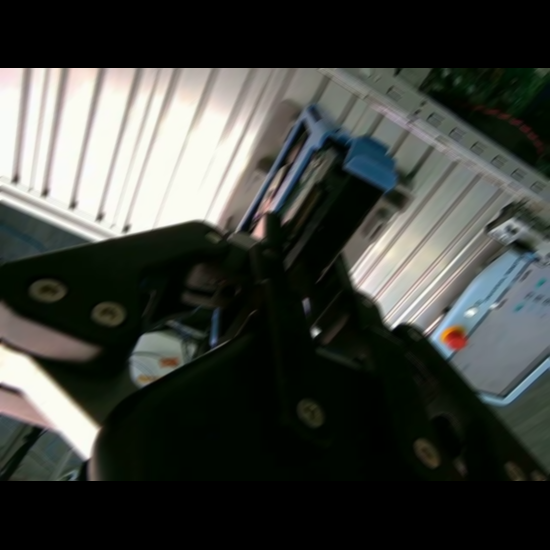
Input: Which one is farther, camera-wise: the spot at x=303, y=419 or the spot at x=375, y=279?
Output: the spot at x=375, y=279
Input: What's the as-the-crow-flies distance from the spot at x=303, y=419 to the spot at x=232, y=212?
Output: about 43.2 cm
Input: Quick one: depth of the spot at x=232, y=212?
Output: about 47.8 cm
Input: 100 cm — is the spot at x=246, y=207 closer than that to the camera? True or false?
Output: true
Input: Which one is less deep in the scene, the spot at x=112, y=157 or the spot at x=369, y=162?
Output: the spot at x=369, y=162
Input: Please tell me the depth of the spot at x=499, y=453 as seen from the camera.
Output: about 8.3 cm
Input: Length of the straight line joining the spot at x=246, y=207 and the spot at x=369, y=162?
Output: about 36.9 cm
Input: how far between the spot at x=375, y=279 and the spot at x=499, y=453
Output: about 46.4 cm
